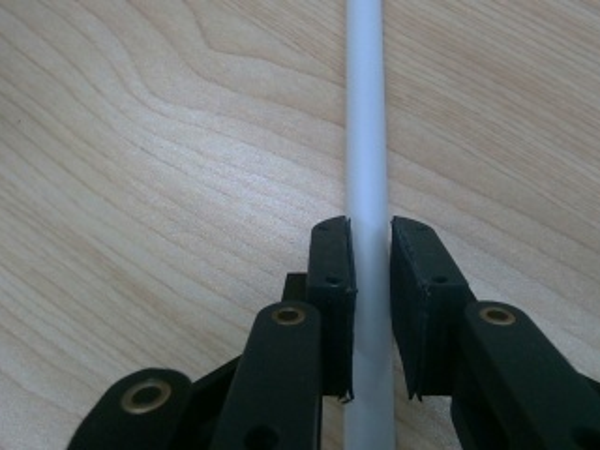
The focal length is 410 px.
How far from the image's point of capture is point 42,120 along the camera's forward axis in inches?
5.36

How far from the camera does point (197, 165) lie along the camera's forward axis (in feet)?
0.42

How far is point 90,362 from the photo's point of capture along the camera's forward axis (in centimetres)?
11.4

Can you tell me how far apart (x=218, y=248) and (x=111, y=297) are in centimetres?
3.2

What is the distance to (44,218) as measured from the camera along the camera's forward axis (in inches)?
4.99

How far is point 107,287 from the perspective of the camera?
11.9 centimetres

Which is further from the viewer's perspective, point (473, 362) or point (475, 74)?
point (475, 74)

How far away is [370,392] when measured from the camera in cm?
8.6

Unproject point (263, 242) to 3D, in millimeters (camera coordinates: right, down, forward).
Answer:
(-10, 5, 118)

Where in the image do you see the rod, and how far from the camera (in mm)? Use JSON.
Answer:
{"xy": [366, 120], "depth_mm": 115}

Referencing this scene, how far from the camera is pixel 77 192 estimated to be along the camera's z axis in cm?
12.8

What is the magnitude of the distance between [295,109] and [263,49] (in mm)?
26

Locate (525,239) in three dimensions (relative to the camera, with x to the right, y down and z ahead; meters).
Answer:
(0.065, 0.004, 0.111)

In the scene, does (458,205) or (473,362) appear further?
(458,205)

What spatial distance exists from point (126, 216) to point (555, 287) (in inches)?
4.90

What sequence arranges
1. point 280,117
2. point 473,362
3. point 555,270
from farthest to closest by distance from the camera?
point 280,117, point 555,270, point 473,362

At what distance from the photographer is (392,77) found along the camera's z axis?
13.0 cm

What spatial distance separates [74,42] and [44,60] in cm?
1.1
